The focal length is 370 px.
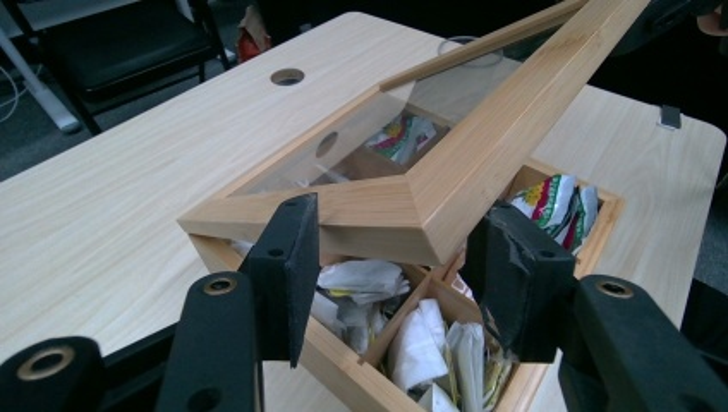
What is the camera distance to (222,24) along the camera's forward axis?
208.7 cm

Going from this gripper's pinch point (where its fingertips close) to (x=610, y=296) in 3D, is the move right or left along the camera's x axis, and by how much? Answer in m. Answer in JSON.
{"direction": "right", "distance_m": 0.033}

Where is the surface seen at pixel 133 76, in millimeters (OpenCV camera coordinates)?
(-622, -350, 996)

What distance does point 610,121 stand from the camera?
1.518ft

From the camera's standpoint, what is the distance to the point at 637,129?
455mm

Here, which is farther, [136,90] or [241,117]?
[136,90]

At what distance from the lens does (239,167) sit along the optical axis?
41.2 cm

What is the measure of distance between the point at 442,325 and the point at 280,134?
31.0cm

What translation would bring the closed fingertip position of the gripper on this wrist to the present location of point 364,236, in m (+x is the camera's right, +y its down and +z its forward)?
(-0.009, 0.001, -0.013)

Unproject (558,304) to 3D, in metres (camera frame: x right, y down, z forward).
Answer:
(0.038, 0.019, 0.073)

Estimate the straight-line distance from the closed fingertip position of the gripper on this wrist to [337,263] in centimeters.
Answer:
15.8

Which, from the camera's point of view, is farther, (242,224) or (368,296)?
(368,296)

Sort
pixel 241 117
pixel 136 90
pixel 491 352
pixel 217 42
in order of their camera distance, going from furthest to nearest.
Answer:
pixel 217 42, pixel 136 90, pixel 241 117, pixel 491 352

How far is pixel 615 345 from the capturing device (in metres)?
0.054

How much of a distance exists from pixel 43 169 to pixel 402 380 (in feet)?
1.489

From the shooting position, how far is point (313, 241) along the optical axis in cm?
9.5

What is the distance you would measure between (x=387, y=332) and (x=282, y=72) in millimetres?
452

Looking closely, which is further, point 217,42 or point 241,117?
point 217,42

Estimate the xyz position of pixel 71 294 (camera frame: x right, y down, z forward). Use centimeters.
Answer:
(-24.6, 7.4, 31.0)

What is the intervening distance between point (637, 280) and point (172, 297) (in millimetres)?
394

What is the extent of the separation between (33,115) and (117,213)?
65.56 inches

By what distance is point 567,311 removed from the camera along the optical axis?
71 mm

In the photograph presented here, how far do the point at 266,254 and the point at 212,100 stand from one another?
0.492 m

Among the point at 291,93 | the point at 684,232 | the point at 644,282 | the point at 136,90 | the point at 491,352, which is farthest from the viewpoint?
the point at 136,90

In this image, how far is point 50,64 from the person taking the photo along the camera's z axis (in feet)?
3.038

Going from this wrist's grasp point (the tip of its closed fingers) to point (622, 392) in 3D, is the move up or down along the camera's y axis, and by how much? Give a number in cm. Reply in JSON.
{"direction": "down", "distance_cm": 1.8}

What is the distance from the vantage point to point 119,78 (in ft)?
3.210
